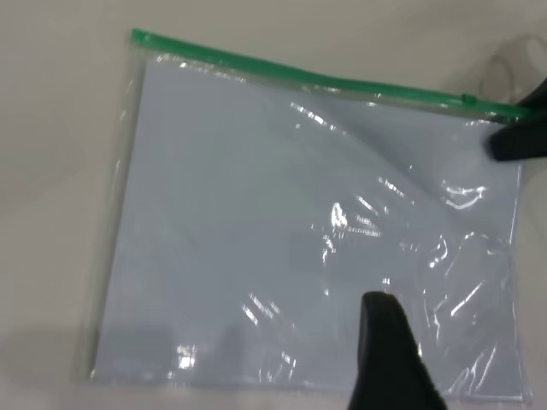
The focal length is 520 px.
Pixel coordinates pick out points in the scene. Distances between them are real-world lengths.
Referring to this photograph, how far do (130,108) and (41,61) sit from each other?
6.6cm

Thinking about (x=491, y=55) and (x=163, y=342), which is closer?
(x=163, y=342)

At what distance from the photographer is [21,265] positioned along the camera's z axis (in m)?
0.327

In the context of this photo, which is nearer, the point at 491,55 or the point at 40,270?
the point at 40,270

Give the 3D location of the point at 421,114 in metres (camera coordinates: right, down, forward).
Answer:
(0.114, -0.078, 0.420)

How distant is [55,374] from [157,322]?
0.215 feet

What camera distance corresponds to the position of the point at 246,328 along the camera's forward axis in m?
0.353

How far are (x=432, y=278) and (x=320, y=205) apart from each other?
10.0 cm

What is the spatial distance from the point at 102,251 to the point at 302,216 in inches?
5.46

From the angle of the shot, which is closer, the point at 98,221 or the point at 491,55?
the point at 98,221

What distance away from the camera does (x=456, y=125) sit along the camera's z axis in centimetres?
42.7

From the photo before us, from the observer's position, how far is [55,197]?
34.1cm

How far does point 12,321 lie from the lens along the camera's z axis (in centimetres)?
31.8

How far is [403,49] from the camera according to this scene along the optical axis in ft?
1.426

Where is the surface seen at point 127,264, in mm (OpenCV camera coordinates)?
(-99, 35, 343)

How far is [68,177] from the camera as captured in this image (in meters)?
0.347

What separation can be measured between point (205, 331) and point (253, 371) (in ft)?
0.135

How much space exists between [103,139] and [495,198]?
0.299 meters

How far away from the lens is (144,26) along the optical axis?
38.2 cm

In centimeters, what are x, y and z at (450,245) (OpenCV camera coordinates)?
(13.0, 2.6, 40.0)

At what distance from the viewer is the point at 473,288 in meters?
0.399
